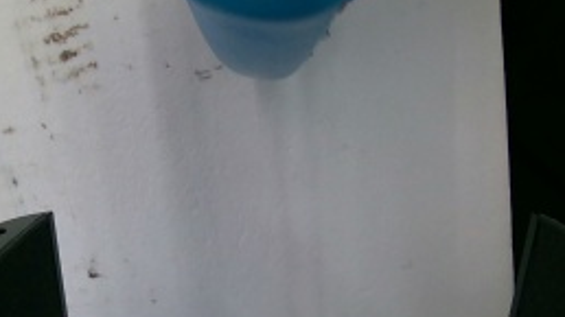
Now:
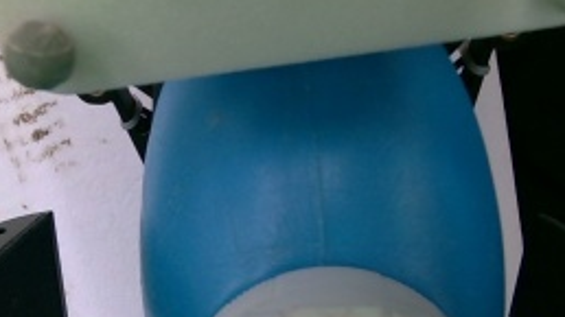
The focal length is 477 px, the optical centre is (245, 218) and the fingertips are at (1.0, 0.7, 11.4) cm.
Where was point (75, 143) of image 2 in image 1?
[101, 66]
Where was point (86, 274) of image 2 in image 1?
[95, 198]
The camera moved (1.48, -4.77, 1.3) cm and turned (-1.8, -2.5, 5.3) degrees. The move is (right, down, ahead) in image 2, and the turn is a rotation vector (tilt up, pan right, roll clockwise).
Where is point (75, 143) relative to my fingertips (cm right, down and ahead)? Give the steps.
Same point in image 1: (101, 66)
Lens distortion: small
Corrected for the turn = (101, 66) rotated by (1.8, 2.5, -5.3) degrees = (108, 64)
Shift in y = 64 - 143 = -79 px
Pixels from centre = 64 - 218 = -154 px
Depth = (focal length · move down - pixels from centre · move ahead) / shift = (477 · (-4.77) - (-154) · 1.3) / (-79) = (-2275.29 - (-200.2)) / (-79) = -2075.09 / (-79) = 26.3 cm
Right of the camera = (x - centre x) · depth / focal length = (75 - 245) · 26.3 / 477 = -9.4 cm
Down from the camera = (y - centre y) · depth / focal length = (143 - 218) · 26.3 / 477 = -4.1 cm
From the fingertips = (right, down, depth) - fingertips = (-9.4, -4.1, 26.3) - (1.0, 0.7, 11.4) = (-10.4, -4.8, 14.9) cm
Between the fingers? no
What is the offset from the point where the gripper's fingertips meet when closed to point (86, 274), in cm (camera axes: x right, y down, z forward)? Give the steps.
Same point in image 1: (95, 198)
Lens distortion: small
Corrected for the turn = (95, 198) rotated by (1.8, 2.5, -5.3) degrees = (115, 196)
Shift in y = 196 - 274 = -78 px
Pixels from centre = 196 - 218 = -22 px
Depth = (focal length · move down - pixels from centre · move ahead) / shift = (477 · (-4.77) - (-22) · 1.3) / (-78) = (-2275.29 - (-28.6)) / (-78) = -2246.69 / (-78) = 28.8 cm
Right of the camera = (x - centre x) · depth / focal length = (86 - 245) · 28.8 / 477 = -9.6 cm
Down from the camera = (y - centre y) · depth / focal length = (274 - 218) · 28.8 / 477 = 3.4 cm
From the fingertips = (right, down, depth) - fingertips = (-9.6, 3.4, 28.8) - (1.0, 0.7, 11.4) = (-10.6, 2.7, 17.4) cm
Between the fingers? no
